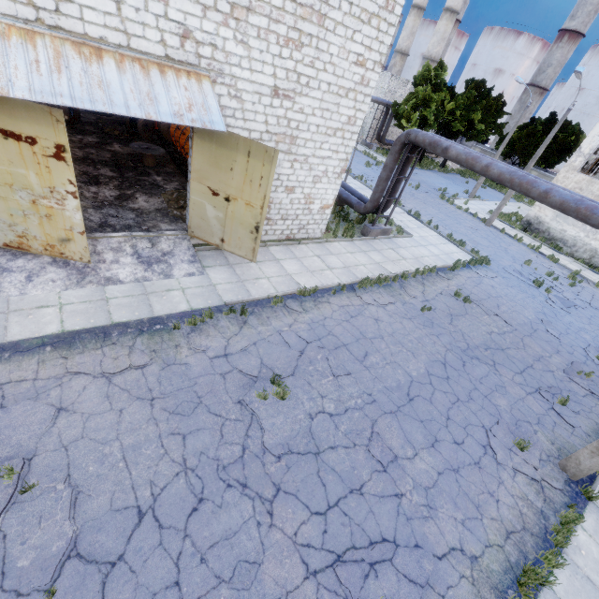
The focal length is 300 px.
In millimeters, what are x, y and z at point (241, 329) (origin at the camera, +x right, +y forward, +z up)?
(-1665, 8664, -880)

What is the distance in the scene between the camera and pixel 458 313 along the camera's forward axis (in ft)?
41.6

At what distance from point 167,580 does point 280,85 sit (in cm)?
1197

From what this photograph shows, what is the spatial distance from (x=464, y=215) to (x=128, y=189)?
24969 mm

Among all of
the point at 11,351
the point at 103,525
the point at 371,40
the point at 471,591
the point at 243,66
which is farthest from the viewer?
the point at 371,40

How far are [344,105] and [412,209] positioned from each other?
45.2ft

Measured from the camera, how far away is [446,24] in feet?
157

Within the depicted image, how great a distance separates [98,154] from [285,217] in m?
9.68

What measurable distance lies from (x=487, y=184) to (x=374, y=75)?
1528 inches

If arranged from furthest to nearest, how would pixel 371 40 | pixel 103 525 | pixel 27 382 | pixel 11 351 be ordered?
pixel 371 40 → pixel 11 351 → pixel 27 382 → pixel 103 525

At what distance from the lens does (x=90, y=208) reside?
10594 millimetres

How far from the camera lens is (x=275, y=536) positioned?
518cm

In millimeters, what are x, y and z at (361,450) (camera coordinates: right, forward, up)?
(1416, 6812, -3438)

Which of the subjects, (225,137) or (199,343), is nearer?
(199,343)

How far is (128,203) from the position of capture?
11906 millimetres

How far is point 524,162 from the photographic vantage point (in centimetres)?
4097

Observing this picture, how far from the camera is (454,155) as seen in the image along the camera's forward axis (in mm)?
11859

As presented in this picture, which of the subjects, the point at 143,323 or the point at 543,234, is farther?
the point at 543,234

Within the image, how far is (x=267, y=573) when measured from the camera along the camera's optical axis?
479 centimetres

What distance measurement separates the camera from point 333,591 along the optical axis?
15.9ft

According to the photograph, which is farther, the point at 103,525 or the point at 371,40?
the point at 371,40

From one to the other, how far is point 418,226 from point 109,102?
18122 mm

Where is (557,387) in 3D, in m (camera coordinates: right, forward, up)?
(9.11, 10.59, -3.09)
